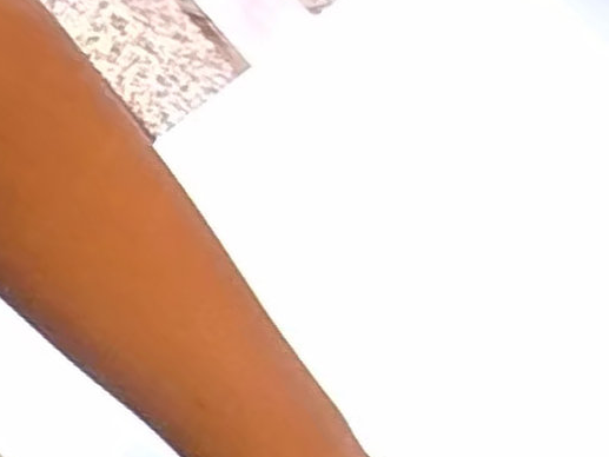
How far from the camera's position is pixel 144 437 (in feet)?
1.280

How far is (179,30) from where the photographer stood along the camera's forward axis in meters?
0.720

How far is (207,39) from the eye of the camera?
70.7cm

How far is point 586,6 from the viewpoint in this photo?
857 millimetres

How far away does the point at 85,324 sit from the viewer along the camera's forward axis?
0.330 metres
